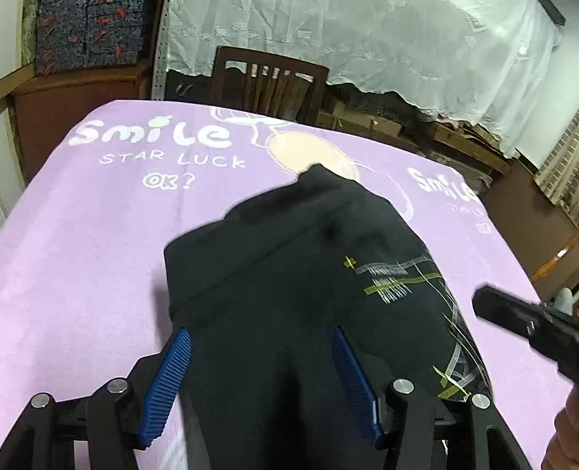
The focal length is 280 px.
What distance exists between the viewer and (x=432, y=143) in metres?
1.178

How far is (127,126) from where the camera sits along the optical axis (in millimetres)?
323

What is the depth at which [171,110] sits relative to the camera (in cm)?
38.4

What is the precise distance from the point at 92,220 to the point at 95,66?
1.054m

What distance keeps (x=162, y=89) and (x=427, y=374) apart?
1134 millimetres

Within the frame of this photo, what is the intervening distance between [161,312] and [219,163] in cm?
20.7

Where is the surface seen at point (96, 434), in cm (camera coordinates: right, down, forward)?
(-4.4, 4.6, 4.1)

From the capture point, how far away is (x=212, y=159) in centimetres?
32.4

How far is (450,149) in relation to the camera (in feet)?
3.941

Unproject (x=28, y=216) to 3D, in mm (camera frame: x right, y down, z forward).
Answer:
(-239, -23, 176)

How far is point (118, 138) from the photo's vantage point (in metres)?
0.300

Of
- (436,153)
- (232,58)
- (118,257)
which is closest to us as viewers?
(118,257)

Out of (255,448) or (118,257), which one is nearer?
(255,448)

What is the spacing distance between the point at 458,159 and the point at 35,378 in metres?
1.619

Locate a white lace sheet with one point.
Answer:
(352,17)

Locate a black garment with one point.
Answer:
(297, 245)

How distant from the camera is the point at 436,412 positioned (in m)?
0.062

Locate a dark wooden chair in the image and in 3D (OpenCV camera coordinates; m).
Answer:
(267,81), at (-0.058, -0.475, 0.774)

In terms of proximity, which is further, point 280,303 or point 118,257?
point 118,257

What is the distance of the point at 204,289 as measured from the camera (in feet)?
0.480
